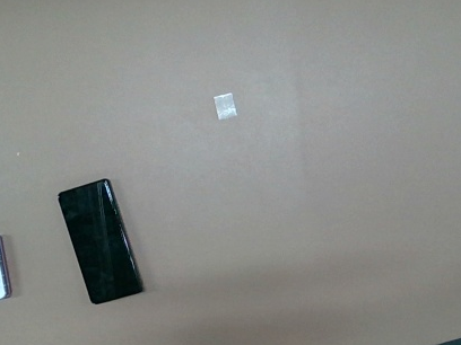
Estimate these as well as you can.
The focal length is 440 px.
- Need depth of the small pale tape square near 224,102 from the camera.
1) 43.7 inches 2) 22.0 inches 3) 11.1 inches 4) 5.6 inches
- 2
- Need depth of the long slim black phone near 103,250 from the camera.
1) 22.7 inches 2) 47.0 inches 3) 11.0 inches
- 1
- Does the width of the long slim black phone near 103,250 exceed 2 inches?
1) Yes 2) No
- 1
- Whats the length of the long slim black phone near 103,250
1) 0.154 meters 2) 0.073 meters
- 1
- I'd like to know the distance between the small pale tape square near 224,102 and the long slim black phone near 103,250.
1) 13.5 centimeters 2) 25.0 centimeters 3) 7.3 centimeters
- 2
